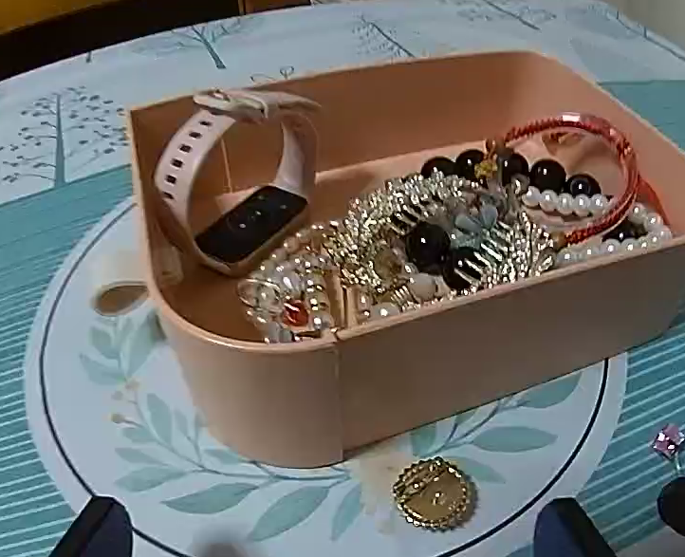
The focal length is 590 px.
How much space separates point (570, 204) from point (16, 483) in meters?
0.211

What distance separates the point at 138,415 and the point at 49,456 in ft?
0.100

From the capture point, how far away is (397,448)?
0.151m

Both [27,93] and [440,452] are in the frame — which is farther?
[27,93]

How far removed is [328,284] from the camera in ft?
0.607

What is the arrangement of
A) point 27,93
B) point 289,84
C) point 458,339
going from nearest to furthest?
1. point 458,339
2. point 289,84
3. point 27,93

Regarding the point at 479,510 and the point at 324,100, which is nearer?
the point at 479,510

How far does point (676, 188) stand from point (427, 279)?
9.6 centimetres

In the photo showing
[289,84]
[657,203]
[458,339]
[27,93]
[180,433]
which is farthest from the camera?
[27,93]

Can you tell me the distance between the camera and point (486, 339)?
0.448 ft

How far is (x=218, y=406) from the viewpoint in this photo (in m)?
0.137

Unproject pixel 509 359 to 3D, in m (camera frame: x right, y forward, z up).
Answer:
(0.044, 0.148, -0.020)

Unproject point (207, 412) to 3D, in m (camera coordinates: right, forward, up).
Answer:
(-0.035, 0.146, -0.034)

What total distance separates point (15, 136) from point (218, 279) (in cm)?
20.4

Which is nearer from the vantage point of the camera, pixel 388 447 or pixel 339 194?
pixel 388 447

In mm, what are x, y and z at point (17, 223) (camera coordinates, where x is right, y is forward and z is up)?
(-146, 235, 29)

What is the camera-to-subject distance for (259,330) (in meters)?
0.174

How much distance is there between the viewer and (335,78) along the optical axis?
21.6 centimetres

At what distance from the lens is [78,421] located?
0.159 m

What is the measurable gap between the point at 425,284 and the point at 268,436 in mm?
73

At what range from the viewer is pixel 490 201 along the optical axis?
0.631ft

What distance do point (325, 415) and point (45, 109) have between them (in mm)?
294

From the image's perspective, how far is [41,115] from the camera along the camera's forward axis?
0.316 meters
